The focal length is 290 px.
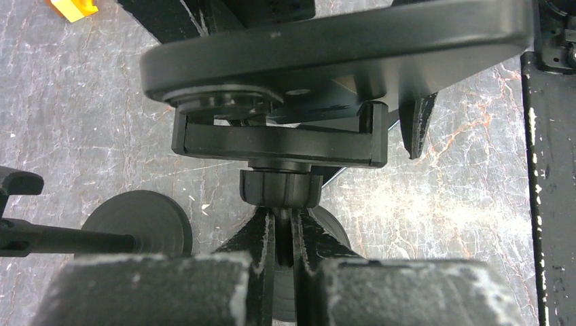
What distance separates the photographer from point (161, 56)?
2.66 inches

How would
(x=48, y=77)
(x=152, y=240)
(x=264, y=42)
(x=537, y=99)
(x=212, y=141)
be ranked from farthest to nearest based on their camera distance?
1. (x=48, y=77)
2. (x=537, y=99)
3. (x=152, y=240)
4. (x=212, y=141)
5. (x=264, y=42)

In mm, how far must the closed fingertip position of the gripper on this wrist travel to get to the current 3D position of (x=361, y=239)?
169

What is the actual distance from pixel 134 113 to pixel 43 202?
13.4cm

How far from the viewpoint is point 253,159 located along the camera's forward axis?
10.3cm

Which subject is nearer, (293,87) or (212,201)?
(293,87)

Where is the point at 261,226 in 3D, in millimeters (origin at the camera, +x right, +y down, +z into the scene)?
(-11, 21, 99)

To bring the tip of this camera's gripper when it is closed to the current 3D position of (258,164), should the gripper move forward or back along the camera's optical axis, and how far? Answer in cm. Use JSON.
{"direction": "back", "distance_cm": 4.6}

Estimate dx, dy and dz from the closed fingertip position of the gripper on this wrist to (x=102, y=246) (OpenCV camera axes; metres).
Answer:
(-0.153, 0.049, 0.089)

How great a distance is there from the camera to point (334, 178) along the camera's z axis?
1.025 ft

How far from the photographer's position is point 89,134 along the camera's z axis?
1.104ft

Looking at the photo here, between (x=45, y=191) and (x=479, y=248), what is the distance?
458 mm

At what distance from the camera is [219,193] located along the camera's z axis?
0.31 m

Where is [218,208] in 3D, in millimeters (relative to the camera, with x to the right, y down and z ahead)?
(-77, 47, 306)

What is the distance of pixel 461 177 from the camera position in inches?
12.14

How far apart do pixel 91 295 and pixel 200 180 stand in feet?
0.96

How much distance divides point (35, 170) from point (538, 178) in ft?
1.79

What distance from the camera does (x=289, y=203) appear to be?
0.10m

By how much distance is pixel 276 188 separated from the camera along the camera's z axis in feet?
0.34

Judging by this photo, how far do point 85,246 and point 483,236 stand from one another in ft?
1.16

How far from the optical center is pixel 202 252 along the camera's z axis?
0.29 m

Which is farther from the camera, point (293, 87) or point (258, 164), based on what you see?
point (258, 164)

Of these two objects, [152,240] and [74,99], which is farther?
[74,99]

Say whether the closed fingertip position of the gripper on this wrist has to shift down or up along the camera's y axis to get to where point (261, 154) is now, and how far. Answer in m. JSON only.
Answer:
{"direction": "up", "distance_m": 0.022}

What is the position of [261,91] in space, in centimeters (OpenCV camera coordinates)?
(-0.8, -1.8, 7.4)

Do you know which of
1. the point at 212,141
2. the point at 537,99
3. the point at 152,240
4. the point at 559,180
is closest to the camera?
the point at 212,141

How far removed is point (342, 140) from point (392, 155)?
23.9 centimetres
